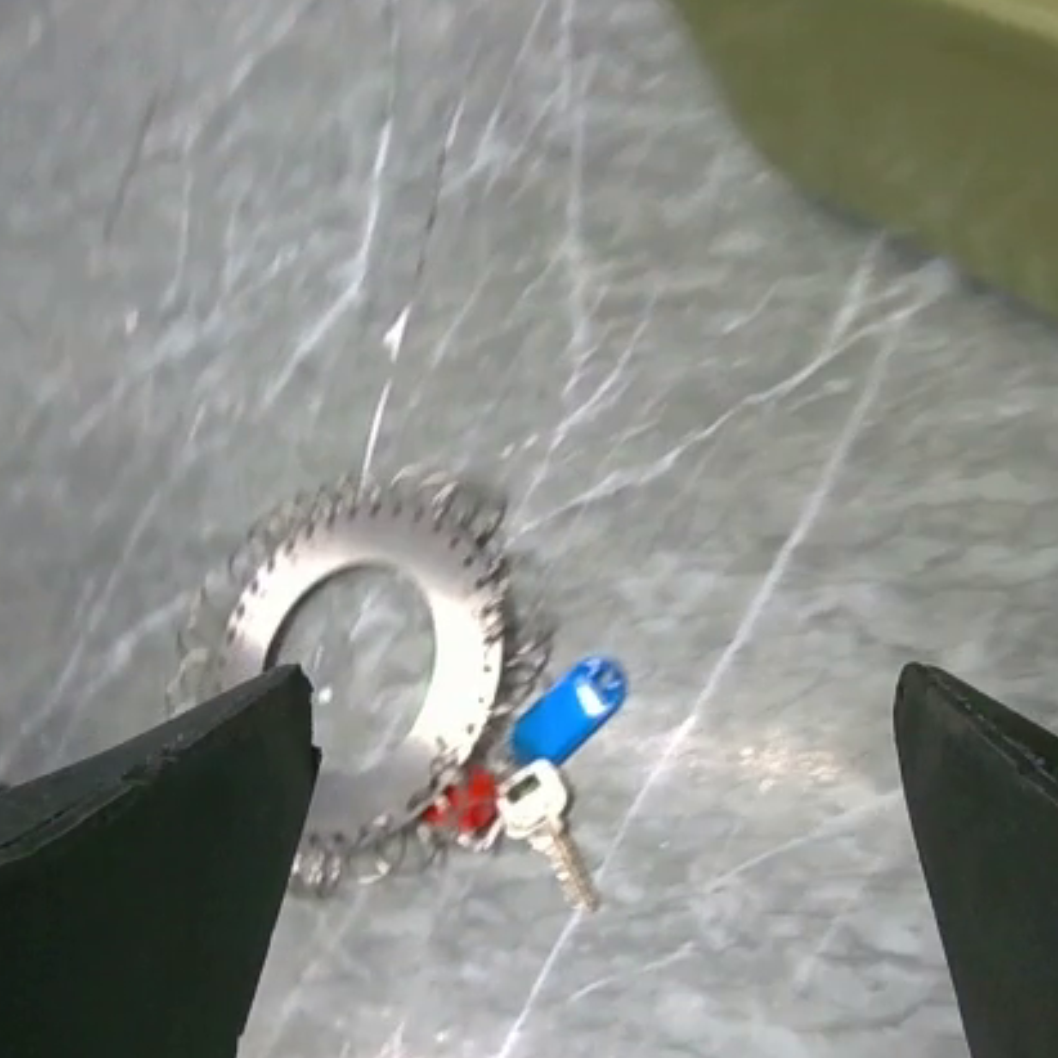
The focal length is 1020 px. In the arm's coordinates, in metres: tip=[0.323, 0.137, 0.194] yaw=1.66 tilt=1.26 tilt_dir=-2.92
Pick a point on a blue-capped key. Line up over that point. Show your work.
Blue-capped key: at (593, 691)
Where the gripper would land: (870, 819)
Error right in the picture ≈ -0.092 m
Error up in the picture ≈ 0.047 m
Picture right, in the arm's axes = (cos(yaw), sin(yaw)) = (cos(1.66), sin(1.66)) = (-0.089, 0.996)
Picture up, in the arm's axes = (-sin(yaw), cos(yaw)) = (-0.996, -0.089)
Move = error right × picture right + error up × picture up = -0.092 × (-0.089, 0.996) + 0.047 × (-0.996, -0.089) = (-0.039, -0.096) m
New position = tip + move = (0.323, 0.137) + (-0.039, -0.096) = (0.284, 0.041) m
Length of the move = √((-0.039)² + (-0.096)²) = 0.104 m
Already lined up (within 0.02 m)? 0.104 ≥ 0.02, so no
